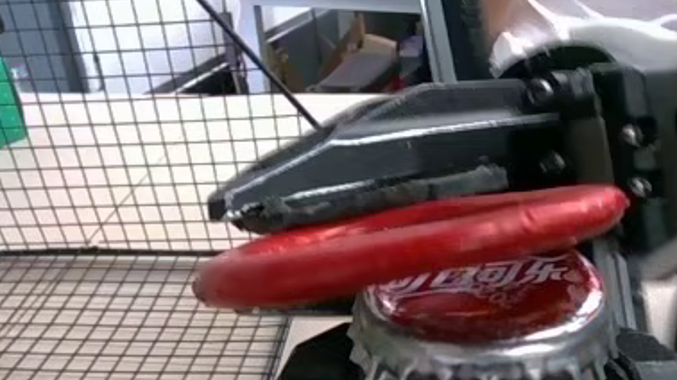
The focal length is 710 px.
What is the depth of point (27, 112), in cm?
66.1
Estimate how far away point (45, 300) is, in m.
0.39
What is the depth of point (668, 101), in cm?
13.0
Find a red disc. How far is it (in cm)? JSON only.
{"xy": [314, 264], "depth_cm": 6.3}
